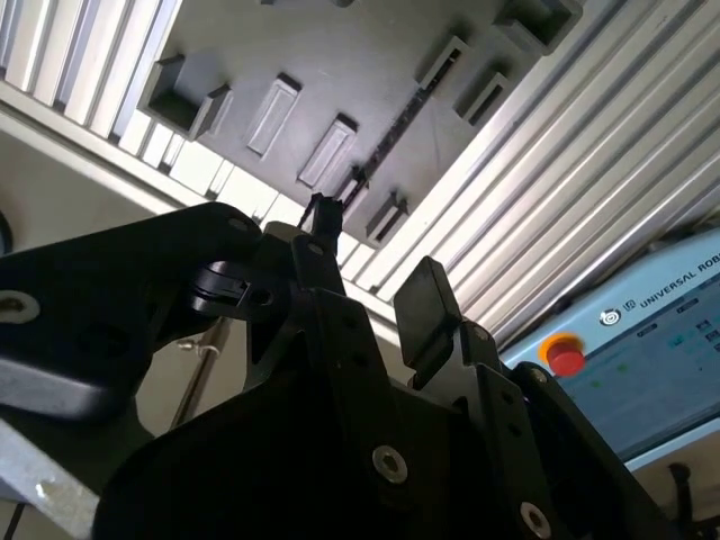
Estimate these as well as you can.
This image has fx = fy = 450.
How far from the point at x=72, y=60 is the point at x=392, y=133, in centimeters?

About 22.5 centimeters.

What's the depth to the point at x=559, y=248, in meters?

About 0.372 meters.

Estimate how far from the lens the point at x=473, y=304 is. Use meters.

About 0.403 meters.

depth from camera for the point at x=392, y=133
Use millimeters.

About 317 millimeters.

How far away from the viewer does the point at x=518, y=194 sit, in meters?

About 0.349 meters.

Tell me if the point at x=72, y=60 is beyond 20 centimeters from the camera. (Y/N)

Y.

